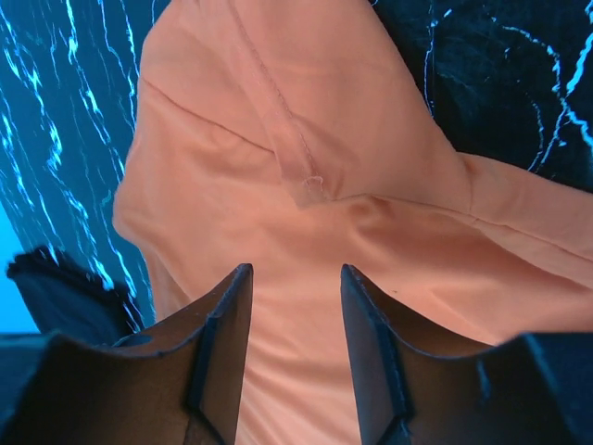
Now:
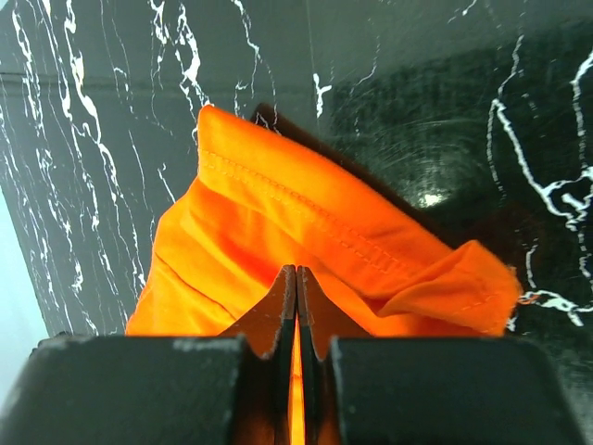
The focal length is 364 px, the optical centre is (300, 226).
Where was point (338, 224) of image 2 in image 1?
out of view
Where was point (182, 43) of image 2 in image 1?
out of view
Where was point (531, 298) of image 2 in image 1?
out of view
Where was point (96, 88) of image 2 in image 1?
out of view
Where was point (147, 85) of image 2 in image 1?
out of view
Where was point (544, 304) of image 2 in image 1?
out of view
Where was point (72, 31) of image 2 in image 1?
out of view
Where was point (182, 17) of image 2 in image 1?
out of view
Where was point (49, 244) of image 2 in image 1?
[13, 120]
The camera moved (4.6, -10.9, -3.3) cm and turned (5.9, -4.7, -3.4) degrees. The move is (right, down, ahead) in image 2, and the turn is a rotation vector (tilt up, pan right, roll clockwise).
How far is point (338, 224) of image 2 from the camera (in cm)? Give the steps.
In image 1: out of view, so can't triangulate
Estimated depth ≈ 13.8 cm
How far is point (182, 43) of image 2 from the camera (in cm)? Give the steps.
In image 1: out of view, so can't triangulate
Estimated depth ≈ 18.4 cm
